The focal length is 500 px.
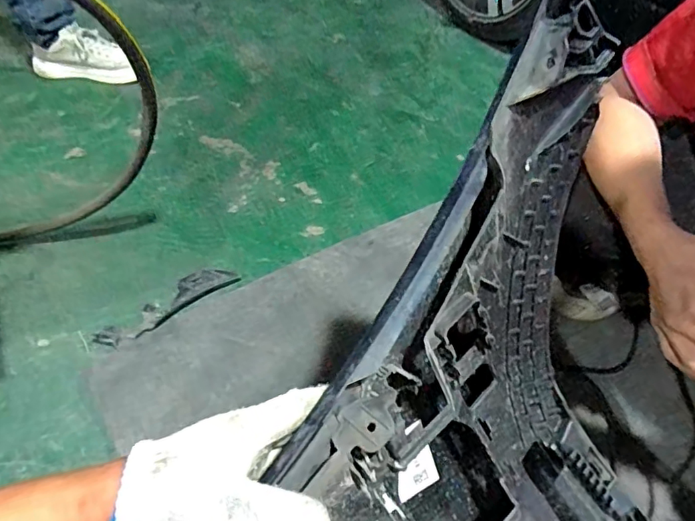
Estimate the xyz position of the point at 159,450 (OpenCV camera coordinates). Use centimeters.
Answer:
(-12.1, 12.3, 32.9)

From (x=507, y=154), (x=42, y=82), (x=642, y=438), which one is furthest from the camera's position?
(x=42, y=82)

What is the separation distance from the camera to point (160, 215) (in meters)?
1.075

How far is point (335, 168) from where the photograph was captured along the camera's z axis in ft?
4.077

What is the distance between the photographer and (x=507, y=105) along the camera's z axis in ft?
1.145

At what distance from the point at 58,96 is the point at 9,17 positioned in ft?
0.699

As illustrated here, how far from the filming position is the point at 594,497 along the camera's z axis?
1.456 feet

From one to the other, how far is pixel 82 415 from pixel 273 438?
1.793ft

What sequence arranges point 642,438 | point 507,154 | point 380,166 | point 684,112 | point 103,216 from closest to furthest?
point 507,154
point 684,112
point 642,438
point 103,216
point 380,166

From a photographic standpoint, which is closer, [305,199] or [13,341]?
[13,341]

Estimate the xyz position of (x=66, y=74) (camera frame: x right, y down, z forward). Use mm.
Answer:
(-756, -502, 1383)

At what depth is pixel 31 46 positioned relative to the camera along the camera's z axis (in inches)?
52.20

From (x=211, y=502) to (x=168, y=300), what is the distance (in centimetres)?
66.7

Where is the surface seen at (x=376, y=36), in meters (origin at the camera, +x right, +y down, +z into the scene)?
(0.100, -0.780, 1.749)

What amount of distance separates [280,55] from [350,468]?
4.636 ft

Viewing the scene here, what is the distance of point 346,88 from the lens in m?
1.464

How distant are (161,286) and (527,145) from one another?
2.470ft

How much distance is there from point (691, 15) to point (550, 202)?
0.986 ft

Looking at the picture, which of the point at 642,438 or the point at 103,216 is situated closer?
the point at 642,438

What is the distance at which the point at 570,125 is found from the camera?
371 millimetres

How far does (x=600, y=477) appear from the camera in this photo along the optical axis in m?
0.447

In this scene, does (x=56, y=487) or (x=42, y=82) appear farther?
(x=42, y=82)

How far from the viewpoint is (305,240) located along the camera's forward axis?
107.0cm
